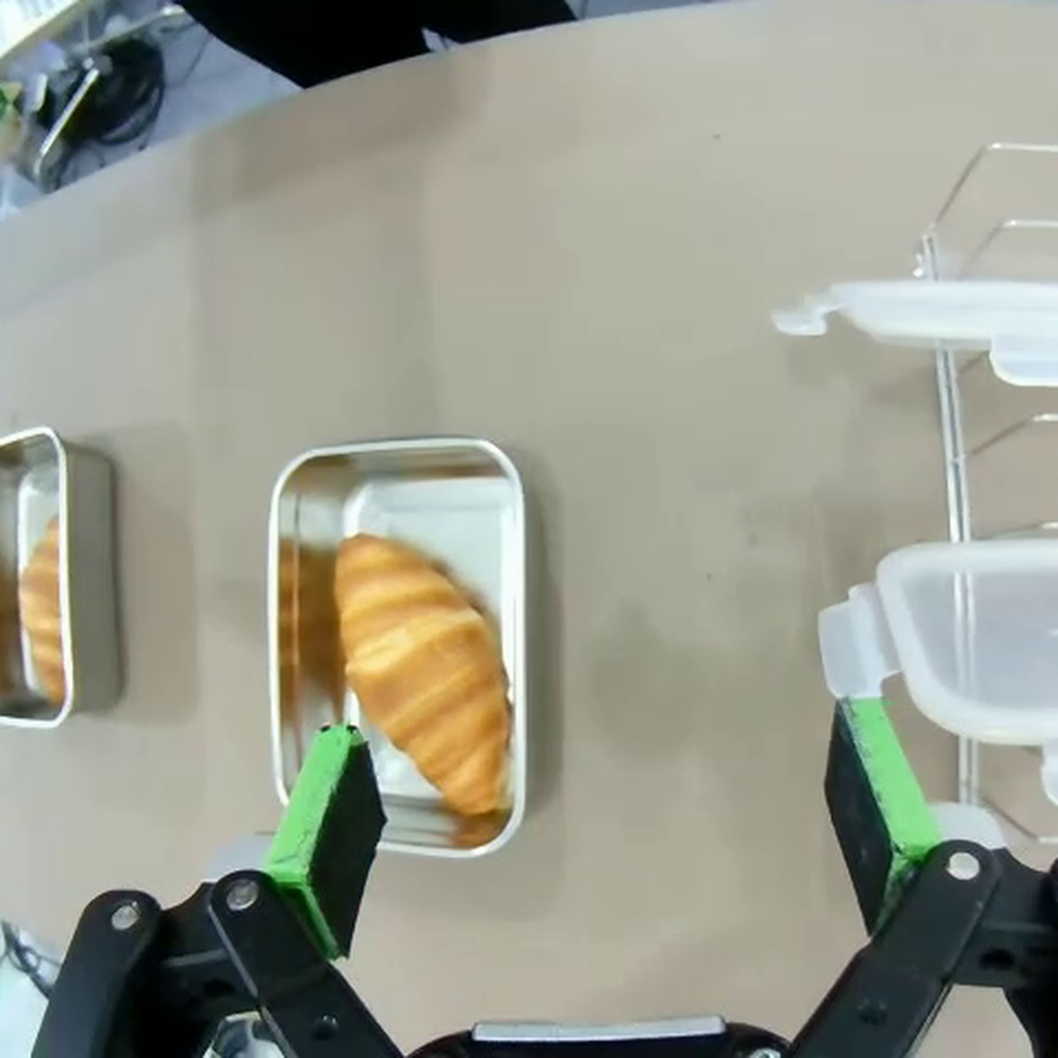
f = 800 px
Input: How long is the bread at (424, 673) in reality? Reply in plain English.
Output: My estimate is 0.117 meters.
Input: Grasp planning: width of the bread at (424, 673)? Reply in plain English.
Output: Around 0.073 meters, I'd say.
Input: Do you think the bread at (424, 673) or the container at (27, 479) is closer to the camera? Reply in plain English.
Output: That's the bread.
